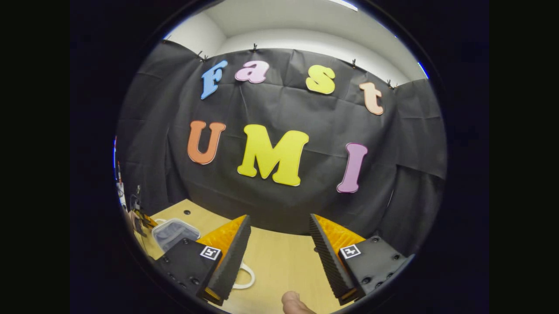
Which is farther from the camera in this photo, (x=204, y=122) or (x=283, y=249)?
(x=204, y=122)

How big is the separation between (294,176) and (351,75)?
914mm

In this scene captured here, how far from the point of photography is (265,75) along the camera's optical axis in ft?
2.499

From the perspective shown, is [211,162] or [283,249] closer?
[283,249]

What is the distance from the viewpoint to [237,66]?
2.677ft

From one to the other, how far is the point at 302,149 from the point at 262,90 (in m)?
0.489

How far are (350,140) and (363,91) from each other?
1.516 ft

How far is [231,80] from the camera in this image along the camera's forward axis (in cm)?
81.7

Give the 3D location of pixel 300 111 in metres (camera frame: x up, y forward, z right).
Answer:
(0.372, 0.731, 0.134)

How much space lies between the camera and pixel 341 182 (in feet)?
2.317

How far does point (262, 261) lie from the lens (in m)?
0.526

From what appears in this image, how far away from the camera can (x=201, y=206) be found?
0.869 m

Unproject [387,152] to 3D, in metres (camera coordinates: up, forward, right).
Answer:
(0.131, 0.732, 0.734)

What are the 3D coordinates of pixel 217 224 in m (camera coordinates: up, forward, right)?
(-0.360, 0.735, -0.343)

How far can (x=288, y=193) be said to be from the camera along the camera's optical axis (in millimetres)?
726

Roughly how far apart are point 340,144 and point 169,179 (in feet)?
4.200

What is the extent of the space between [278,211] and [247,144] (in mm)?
451

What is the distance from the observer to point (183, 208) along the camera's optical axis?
2.481ft

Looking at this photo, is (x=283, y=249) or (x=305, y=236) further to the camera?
(x=305, y=236)

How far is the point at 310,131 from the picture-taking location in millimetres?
719

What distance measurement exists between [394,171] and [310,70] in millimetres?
956
